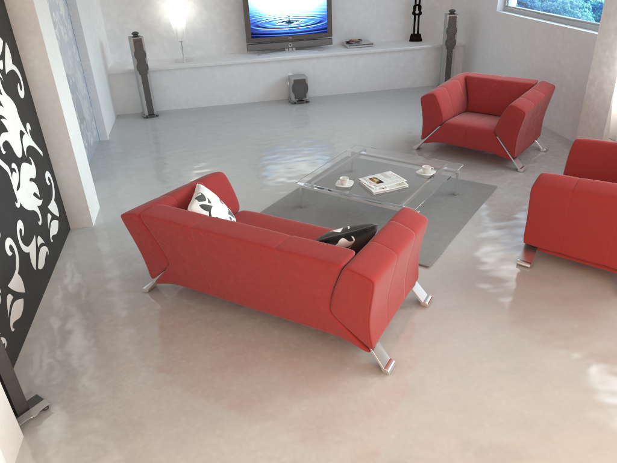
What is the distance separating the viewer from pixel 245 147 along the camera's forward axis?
654cm

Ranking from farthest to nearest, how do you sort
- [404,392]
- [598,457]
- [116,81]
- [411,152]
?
[116,81], [411,152], [404,392], [598,457]

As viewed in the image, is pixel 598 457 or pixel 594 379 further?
pixel 594 379

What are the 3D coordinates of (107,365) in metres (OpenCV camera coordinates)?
(-1.22, 0.81, 3.25)

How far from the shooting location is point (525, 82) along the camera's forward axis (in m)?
5.85

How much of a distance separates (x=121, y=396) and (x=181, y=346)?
48cm

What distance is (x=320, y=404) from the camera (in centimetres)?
291

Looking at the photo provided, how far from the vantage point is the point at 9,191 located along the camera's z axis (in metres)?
3.55

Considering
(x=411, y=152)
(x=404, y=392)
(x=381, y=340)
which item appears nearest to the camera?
(x=404, y=392)

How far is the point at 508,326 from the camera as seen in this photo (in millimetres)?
3411

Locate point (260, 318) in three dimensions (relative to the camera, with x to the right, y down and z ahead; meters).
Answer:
(-0.32, 0.58, 3.59)

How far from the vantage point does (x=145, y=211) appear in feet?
11.2

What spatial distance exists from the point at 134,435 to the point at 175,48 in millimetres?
6879

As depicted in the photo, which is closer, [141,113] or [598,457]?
[598,457]

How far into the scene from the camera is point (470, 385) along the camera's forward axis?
2.98 meters

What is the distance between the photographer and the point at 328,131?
6.96 meters

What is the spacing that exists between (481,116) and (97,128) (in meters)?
4.78

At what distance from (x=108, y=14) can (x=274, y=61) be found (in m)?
2.53

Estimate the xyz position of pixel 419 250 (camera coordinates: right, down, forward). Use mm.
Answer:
(731, 125, 3532)

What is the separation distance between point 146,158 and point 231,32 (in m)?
3.11

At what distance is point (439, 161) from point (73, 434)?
12.5ft

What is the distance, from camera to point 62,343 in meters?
3.44
